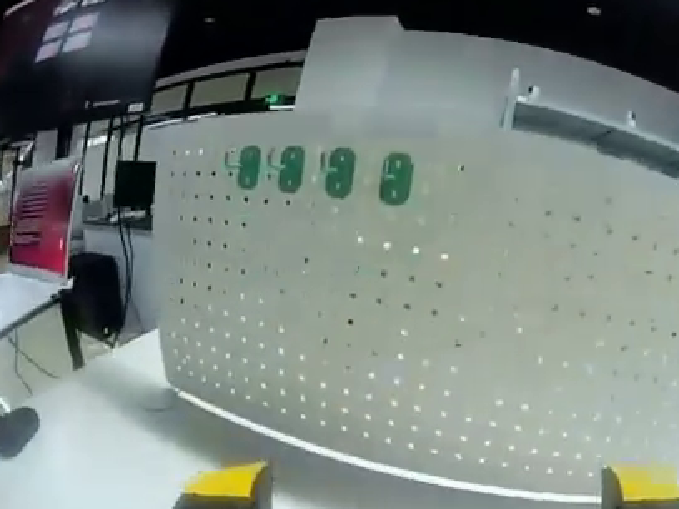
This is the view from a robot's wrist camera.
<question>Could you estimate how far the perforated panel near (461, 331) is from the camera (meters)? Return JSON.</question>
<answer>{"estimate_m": 0.288}</answer>
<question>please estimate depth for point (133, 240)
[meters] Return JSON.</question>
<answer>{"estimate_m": 2.149}</answer>
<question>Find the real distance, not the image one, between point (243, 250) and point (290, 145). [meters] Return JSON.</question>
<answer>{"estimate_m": 0.117}</answer>
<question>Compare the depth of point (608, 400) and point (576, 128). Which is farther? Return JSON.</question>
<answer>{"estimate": "point (576, 128)"}</answer>
